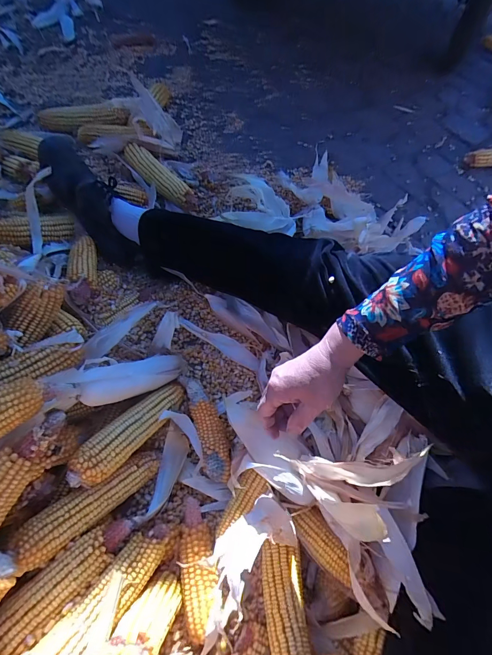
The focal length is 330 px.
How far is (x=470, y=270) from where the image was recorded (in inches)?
11.48

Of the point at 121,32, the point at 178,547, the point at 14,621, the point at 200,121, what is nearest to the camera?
the point at 14,621

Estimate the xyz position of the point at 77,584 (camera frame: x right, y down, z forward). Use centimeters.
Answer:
(-19.9, 30.5, 38.7)

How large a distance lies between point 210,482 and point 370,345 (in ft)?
1.127

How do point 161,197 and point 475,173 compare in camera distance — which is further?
point 475,173

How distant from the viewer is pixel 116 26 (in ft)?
4.299

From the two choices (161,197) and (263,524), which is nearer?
(263,524)

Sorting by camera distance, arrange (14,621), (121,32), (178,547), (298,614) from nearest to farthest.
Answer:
(14,621)
(298,614)
(178,547)
(121,32)

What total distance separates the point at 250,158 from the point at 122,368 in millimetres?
730

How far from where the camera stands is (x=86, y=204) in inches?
24.57

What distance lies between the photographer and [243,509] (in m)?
0.482

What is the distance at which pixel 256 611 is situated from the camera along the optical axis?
46.0cm

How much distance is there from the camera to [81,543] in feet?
1.342

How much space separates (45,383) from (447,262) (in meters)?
0.445

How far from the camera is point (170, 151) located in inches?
34.17

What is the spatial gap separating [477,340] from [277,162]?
2.486ft

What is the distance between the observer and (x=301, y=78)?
1175 mm

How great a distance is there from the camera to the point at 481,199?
0.916 meters

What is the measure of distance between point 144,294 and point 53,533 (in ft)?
1.337

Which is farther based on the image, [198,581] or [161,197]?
[161,197]

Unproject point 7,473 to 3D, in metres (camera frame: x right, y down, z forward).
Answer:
(-0.256, 0.157, 0.351)

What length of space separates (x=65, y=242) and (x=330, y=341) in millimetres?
563

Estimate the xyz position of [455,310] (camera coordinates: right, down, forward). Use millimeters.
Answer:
(205, -16, 319)
